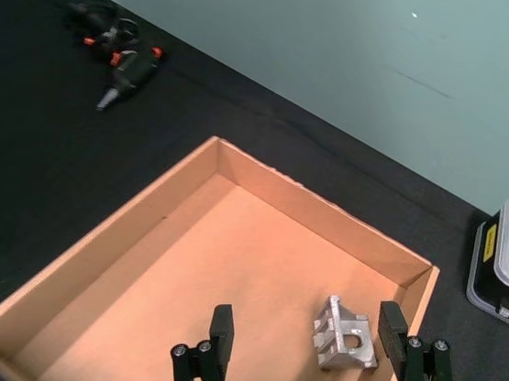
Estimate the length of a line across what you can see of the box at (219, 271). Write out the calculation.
Actual size ~ 25.2 cm
Endpoints: (24, 285), (422, 258)
Size in pixels = sqrt((422 - 24)**2 + (285 - 258)**2) = 399 px
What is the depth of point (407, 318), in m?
0.240
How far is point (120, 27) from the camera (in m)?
0.367
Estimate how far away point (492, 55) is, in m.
0.505
